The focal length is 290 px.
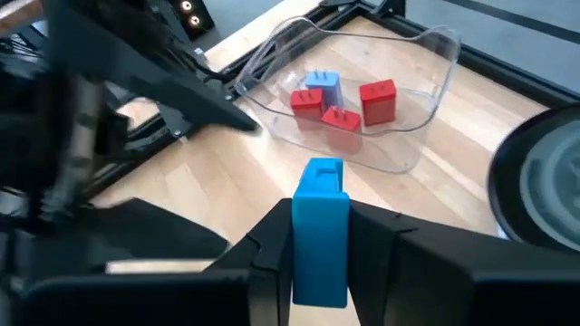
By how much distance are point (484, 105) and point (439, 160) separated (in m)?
0.109

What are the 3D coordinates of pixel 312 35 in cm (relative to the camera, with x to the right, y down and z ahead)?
(4.3, -24.5, 56.6)

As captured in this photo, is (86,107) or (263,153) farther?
(263,153)

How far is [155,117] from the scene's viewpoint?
550mm

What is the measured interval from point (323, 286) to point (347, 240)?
0.015 meters

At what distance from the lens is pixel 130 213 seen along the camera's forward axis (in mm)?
145

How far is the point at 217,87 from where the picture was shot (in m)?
0.536

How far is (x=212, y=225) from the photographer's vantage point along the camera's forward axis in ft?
1.365

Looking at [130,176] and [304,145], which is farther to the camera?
[130,176]

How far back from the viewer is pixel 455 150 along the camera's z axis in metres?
0.378

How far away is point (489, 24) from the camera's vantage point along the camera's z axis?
1.675m

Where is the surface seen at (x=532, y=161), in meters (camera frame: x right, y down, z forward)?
(0.194, -0.001, 0.233)

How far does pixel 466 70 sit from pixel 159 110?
0.515 m

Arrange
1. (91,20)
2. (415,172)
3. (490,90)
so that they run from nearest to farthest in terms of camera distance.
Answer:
1. (91,20)
2. (415,172)
3. (490,90)

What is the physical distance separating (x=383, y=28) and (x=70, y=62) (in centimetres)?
54.2

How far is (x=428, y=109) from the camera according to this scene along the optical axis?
16.61 inches

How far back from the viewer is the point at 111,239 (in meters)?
0.126

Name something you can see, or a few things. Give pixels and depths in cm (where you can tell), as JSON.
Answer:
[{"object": "blue block", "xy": [319, 230], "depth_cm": 8.2}, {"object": "clear tray", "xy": [402, 145]}]
